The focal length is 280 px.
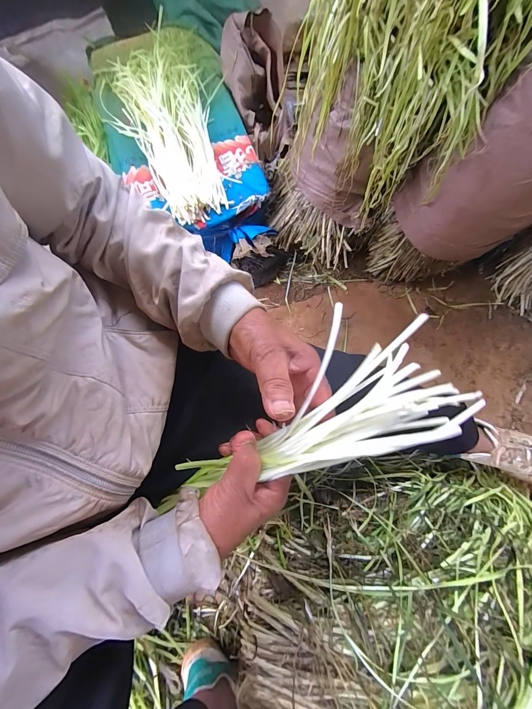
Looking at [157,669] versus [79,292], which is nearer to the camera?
[79,292]

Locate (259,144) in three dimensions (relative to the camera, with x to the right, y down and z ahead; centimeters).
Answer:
(-2.0, -60.0, 80.5)

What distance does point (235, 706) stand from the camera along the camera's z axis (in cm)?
52.2

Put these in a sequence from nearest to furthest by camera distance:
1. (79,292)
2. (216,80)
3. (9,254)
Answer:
(9,254) < (79,292) < (216,80)

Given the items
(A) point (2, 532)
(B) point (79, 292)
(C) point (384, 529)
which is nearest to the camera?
(A) point (2, 532)

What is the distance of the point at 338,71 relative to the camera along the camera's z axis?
510 mm

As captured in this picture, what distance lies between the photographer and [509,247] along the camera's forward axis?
0.752m

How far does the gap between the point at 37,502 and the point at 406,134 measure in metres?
0.706

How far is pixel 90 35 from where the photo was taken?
1028 mm

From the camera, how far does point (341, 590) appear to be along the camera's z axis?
465 mm

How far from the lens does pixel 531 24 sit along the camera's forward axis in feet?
1.349

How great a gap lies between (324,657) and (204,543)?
0.347m

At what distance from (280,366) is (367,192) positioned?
0.590 meters

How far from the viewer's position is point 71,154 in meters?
0.245

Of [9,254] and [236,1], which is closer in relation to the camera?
[9,254]

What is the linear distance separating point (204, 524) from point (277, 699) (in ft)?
1.111

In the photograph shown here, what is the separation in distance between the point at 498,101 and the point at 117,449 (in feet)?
2.435

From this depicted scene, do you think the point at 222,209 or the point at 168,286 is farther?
the point at 222,209

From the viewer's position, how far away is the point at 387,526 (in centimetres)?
55.5

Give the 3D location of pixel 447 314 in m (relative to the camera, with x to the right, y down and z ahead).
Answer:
(0.510, -0.112, 0.794)

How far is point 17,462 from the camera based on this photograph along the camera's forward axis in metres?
0.228

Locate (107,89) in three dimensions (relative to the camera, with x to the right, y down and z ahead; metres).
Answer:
(-0.436, -0.732, 0.778)

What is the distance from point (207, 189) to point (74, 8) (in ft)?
3.730
